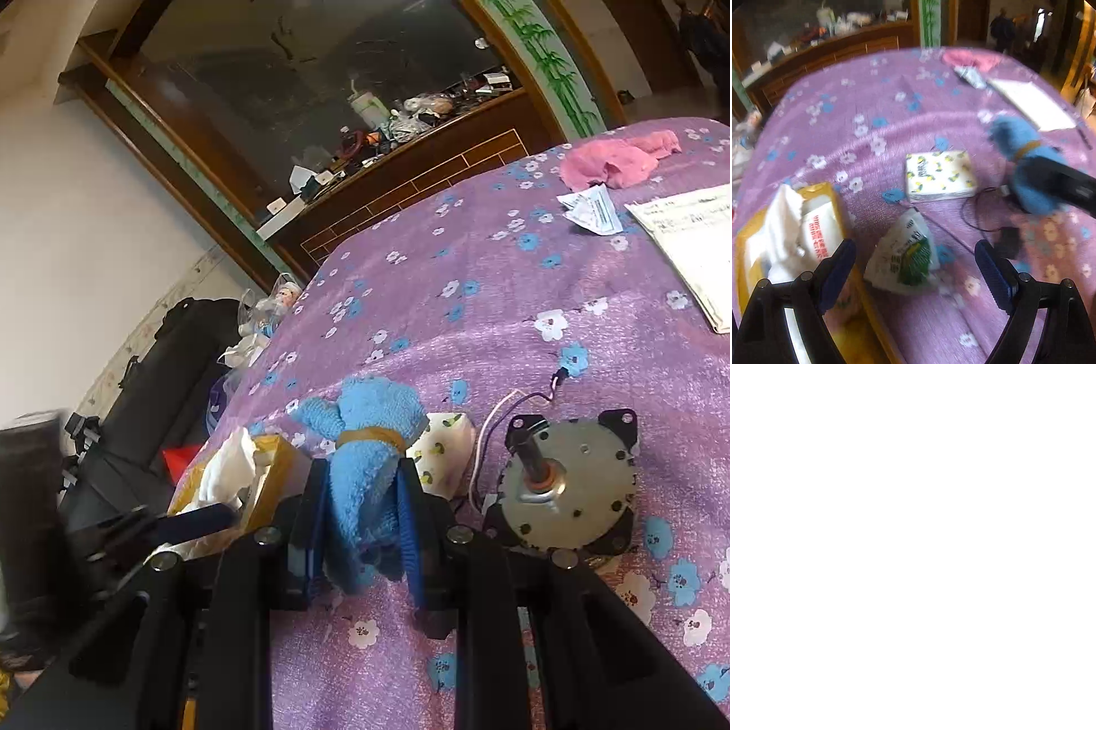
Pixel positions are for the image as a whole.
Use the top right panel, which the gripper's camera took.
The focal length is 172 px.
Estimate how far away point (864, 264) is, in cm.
16.0
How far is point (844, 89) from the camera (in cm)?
33.2
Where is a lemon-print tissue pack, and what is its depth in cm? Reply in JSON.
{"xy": [939, 175], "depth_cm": 17.8}
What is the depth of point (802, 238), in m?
0.163
